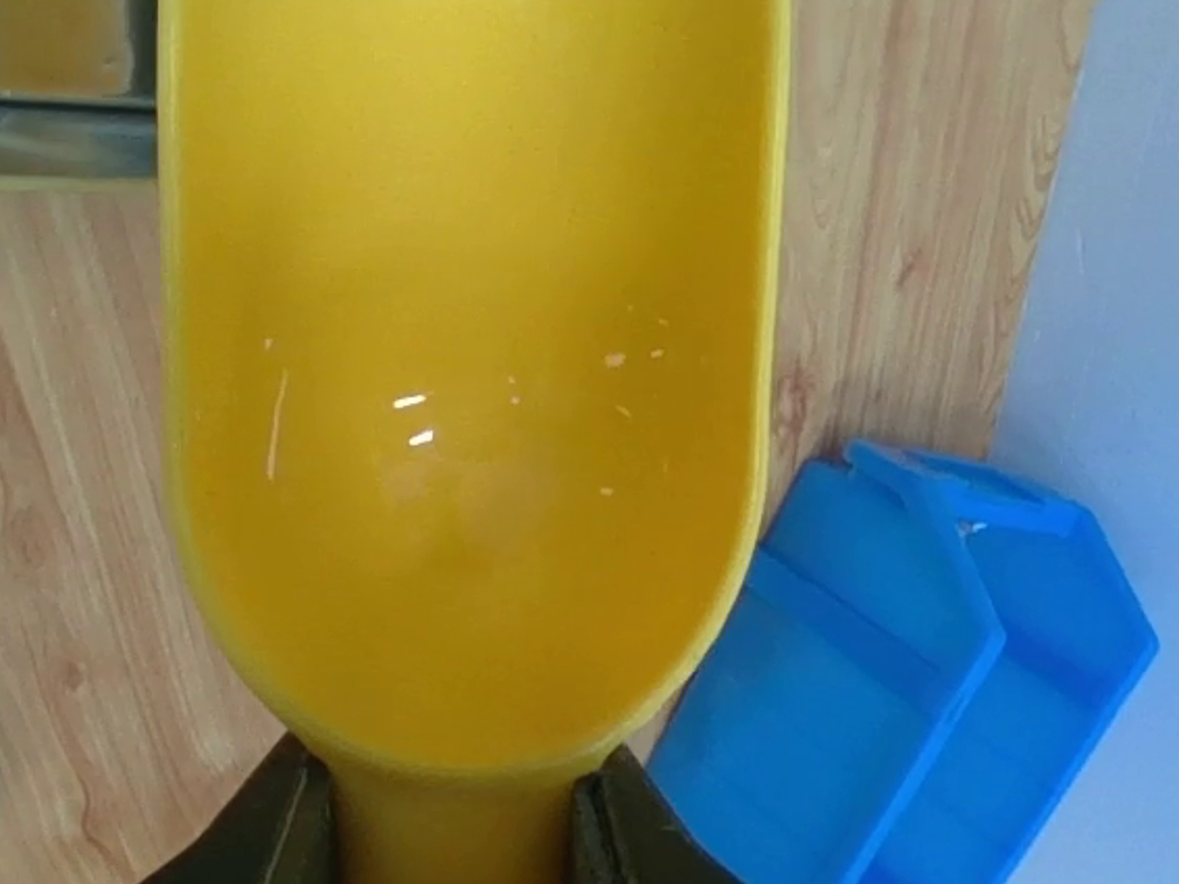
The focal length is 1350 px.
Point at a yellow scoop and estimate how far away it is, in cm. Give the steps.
Position in the image: (473, 13)
Endpoints: (192, 586), (735, 586)
Size in the image = 735 - 192 = 543 px
True size: about 5.0 cm
Distance = focal length * true size / size in the image = 1350 * 5.0 / 543 = 12.4 cm
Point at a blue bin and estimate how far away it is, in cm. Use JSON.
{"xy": [907, 689], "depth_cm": 49.6}
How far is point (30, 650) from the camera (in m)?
0.361
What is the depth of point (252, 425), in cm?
12.3
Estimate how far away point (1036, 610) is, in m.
0.602
